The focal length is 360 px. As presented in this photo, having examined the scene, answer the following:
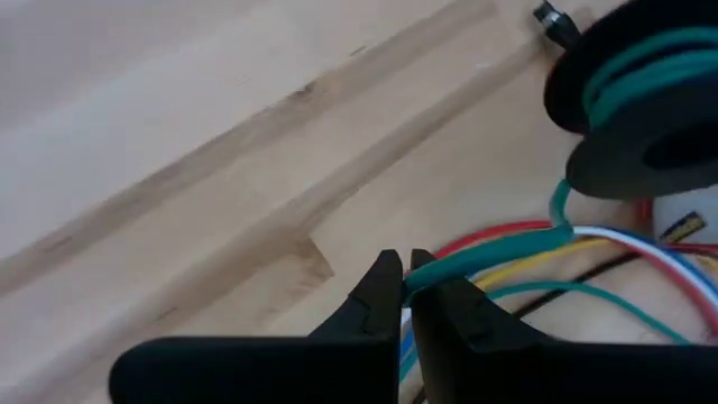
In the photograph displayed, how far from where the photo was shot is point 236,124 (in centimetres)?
17.4

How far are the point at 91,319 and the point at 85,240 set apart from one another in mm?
34

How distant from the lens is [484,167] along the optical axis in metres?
0.214

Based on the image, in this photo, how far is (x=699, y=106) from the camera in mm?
97

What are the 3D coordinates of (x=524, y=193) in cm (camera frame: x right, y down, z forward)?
(9.9, -0.7, 22.2)

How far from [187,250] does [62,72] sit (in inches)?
3.65

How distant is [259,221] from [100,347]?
8.5cm

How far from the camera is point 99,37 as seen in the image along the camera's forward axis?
0.522ft

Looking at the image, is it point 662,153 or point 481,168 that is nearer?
point 662,153

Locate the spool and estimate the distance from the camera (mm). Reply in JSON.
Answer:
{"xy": [640, 101], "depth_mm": 101}

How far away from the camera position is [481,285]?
0.206 meters

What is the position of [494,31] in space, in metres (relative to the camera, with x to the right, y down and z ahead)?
(0.081, -0.107, 0.221)

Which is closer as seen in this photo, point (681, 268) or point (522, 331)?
point (522, 331)

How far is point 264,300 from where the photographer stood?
0.174m

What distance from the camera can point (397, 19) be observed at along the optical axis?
0.203 meters

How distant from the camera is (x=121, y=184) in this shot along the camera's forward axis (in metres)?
0.159

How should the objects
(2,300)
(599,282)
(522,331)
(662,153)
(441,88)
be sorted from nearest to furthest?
(522,331)
(662,153)
(2,300)
(441,88)
(599,282)
